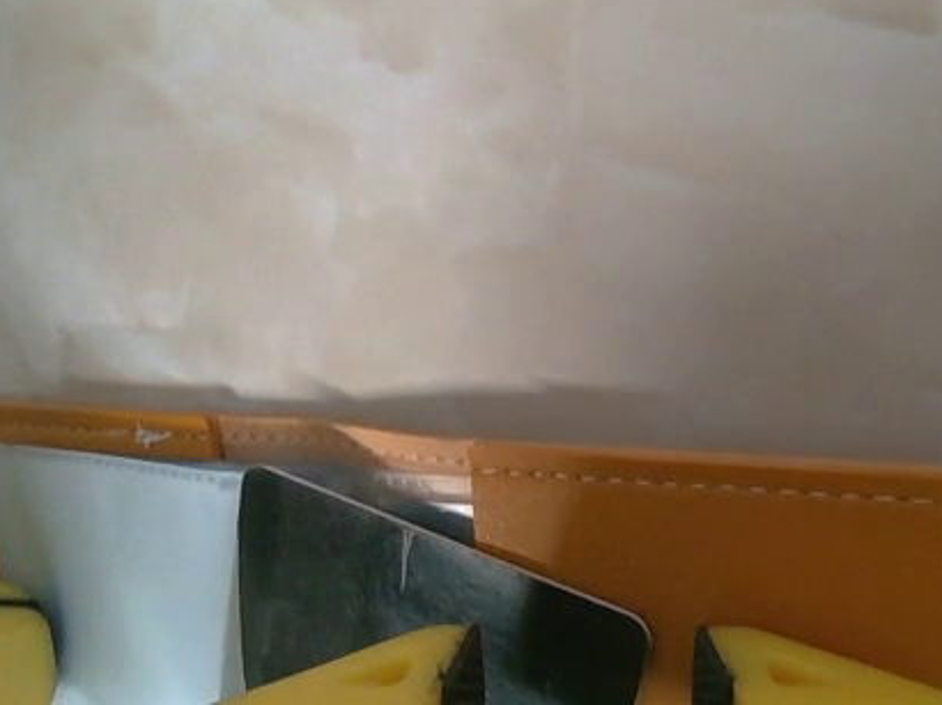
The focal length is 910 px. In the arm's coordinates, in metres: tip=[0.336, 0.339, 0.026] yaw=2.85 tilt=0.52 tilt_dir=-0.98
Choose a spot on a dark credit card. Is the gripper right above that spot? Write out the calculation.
Dark credit card: pixel (343, 561)
Where the gripper would land: (612, 643)
Error right in the image ~ -0.036 m
Error up in the image ~ 0.004 m
Image right, in the arm's axes = (cos(yaw), sin(yaw)) = (cos(2.85), sin(2.85)) = (-0.958, 0.287)
Image up, in the arm's axes = (-sin(yaw), cos(yaw)) = (-0.287, -0.958)
Move = error right * image right + error up * image up = -0.036 * (-0.958, 0.287) + 0.004 * (-0.287, -0.958) = (0.033, -0.014) m
Goal = tip + move = (0.336, 0.339) + (0.033, -0.014) = (0.369, 0.325) m
Distance to move = sqrt(0.033**2 + (-0.014)**2) = 0.036 m
Lined up (within 0.02 m)? 0.036 >= 0.02, so no
